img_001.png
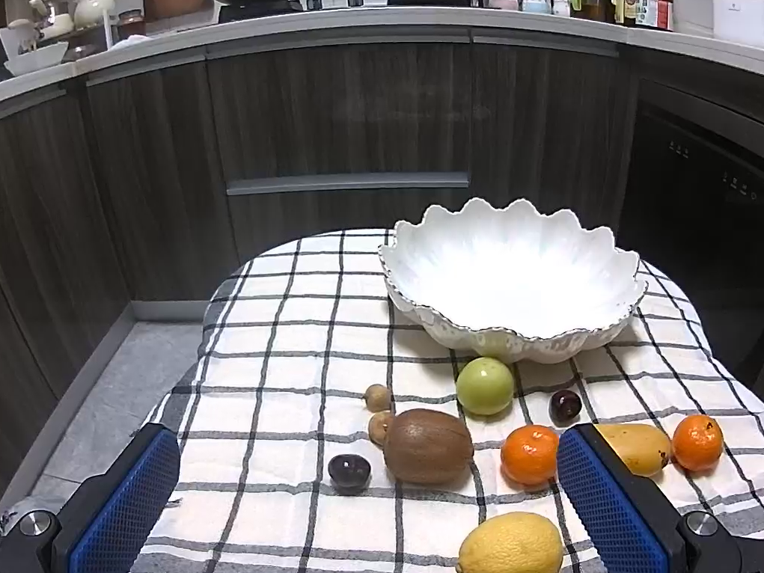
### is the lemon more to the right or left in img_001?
right

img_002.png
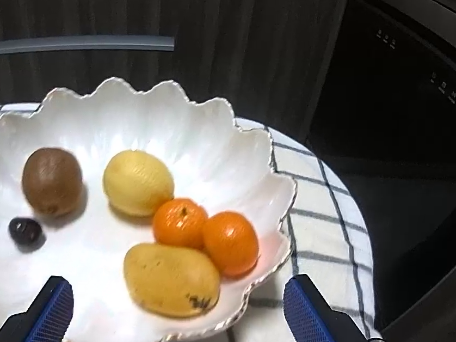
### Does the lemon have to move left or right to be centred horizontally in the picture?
right

